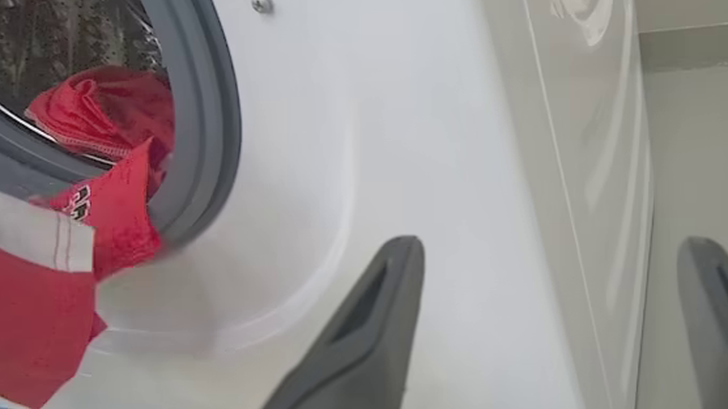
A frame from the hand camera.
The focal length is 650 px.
(1) How much distance separates the camera from the spot at pixel [507, 212] in inches? Number only.
Solution: 10.7
(2) Find the distance between the spot at pixel [158, 204] and the camera. Use inches. Number only.
Solution: 15.4
(3) What is the distance between the camera and the spot at pixel [196, 64] in inches? Number only.
Solution: 12.2
